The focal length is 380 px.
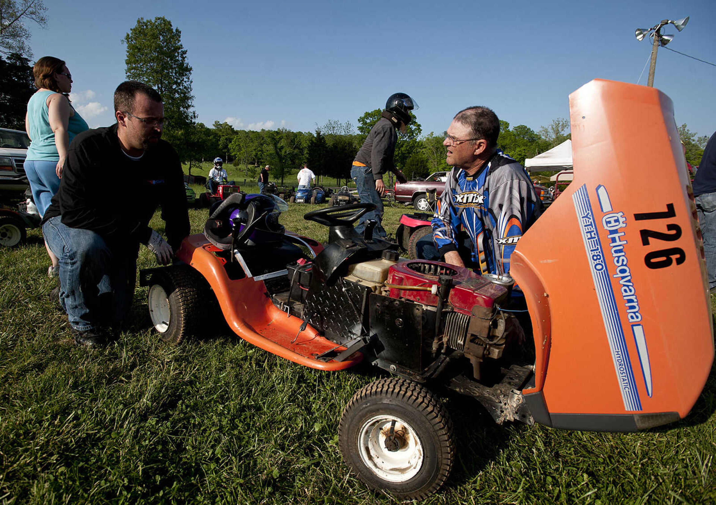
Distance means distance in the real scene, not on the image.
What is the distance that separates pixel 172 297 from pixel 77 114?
2303mm

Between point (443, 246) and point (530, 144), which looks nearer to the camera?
point (443, 246)

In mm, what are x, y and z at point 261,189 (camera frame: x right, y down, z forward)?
(-4453, -2899, 17469)

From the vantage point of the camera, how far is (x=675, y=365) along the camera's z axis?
157 cm

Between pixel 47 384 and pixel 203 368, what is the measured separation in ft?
3.07

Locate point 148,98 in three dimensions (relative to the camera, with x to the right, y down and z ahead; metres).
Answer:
(-1.60, -1.17, 2.89)

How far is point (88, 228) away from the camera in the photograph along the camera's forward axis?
296 centimetres

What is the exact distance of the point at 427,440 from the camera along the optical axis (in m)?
1.82

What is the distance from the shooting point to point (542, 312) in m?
1.74

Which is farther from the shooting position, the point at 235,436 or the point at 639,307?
the point at 235,436

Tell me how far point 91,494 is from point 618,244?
261 cm

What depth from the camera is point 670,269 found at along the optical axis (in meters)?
1.54

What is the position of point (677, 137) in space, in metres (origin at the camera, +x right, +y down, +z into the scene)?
(1.38, -0.50, 1.64)

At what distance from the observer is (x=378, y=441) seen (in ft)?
6.77

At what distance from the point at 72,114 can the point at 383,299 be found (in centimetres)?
371

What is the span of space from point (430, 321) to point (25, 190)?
11.6 meters

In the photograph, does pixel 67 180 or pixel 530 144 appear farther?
pixel 530 144

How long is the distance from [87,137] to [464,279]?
301 cm

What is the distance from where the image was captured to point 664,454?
2135 mm

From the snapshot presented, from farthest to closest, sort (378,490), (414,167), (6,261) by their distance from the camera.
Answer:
1. (414,167)
2. (6,261)
3. (378,490)

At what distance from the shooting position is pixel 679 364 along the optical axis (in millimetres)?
1564

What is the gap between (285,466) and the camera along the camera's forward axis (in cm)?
208

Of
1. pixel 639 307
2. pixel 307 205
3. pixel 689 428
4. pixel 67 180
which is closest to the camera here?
pixel 639 307
